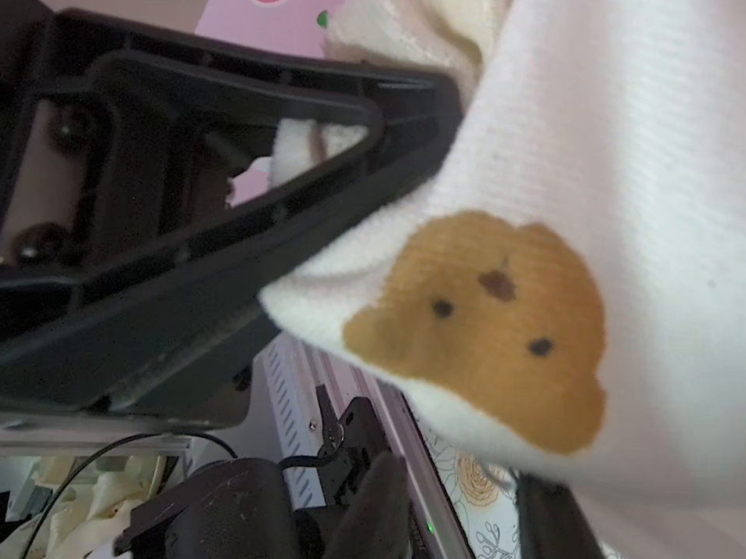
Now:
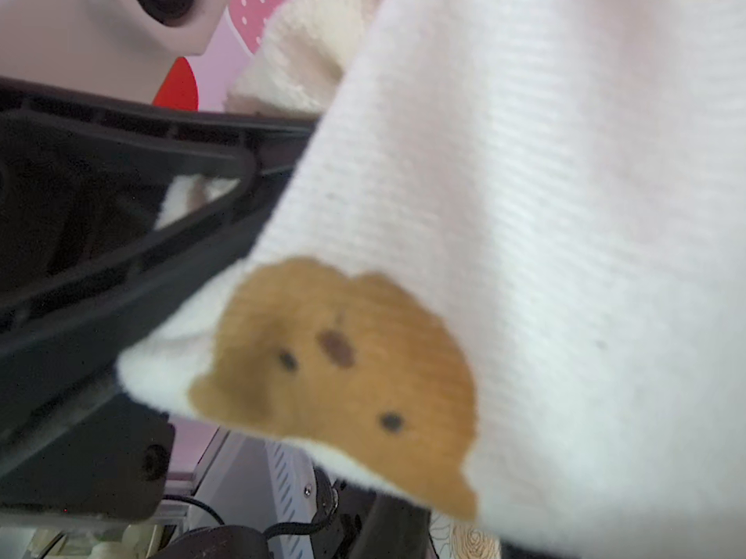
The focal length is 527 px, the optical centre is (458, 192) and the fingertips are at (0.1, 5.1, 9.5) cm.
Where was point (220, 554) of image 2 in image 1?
[243, 483]
